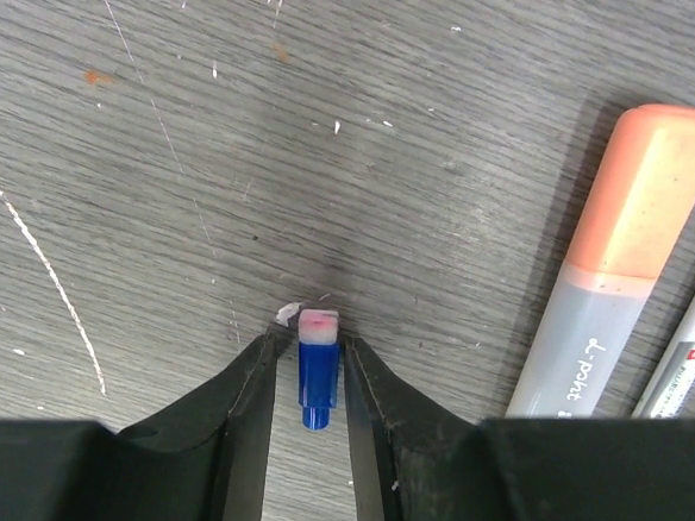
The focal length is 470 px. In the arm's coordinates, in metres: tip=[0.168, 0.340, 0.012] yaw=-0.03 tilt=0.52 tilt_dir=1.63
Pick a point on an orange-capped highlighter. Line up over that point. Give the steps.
Orange-capped highlighter: at (649, 181)
Spot straight below the gripper: (309, 346)
Error right in the picture ≈ 0.082 m
Error up in the picture ≈ 0.054 m
Picture right, in the arm's axes = (cos(yaw), sin(yaw)) = (cos(-0.03), sin(-0.03)) = (1.000, -0.030)
Picture up, in the arm's axes = (-sin(yaw), cos(yaw)) = (0.030, 1.000)
Move = error right × picture right + error up × picture up = 0.082 × (1.000, -0.030) + 0.054 × (0.030, 1.000) = (0.084, 0.052) m
New position = tip + move = (0.168, 0.340) + (0.084, 0.052) = (0.252, 0.392) m
Length of the move = √(0.084² + 0.052²) = 0.099 m
Lined up to begin with (within 0.02 m)? 0.099 ≥ 0.02, so no
